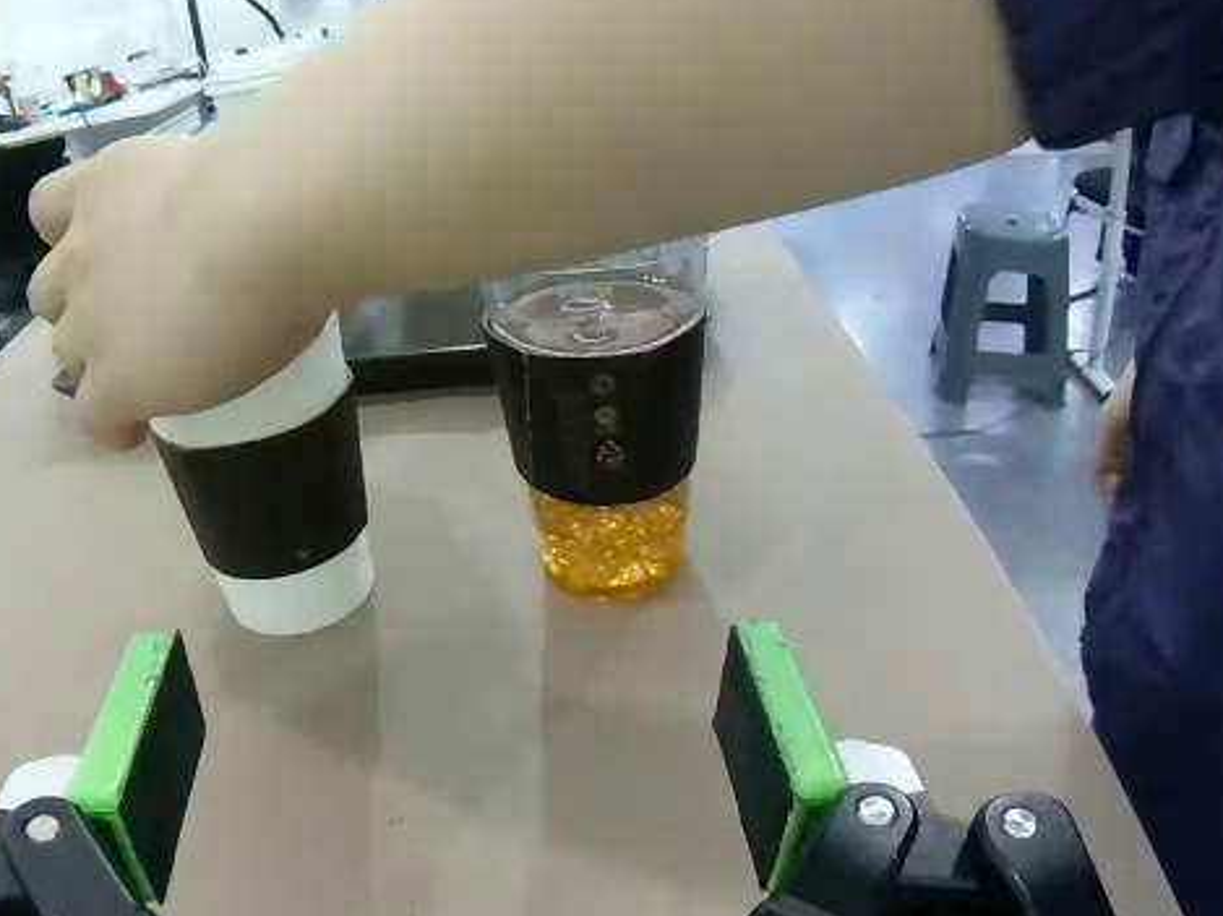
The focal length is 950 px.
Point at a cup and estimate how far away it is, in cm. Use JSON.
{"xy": [264, 468], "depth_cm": 31.2}
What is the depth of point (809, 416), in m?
0.442
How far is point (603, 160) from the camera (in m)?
0.166
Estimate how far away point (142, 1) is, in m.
2.292
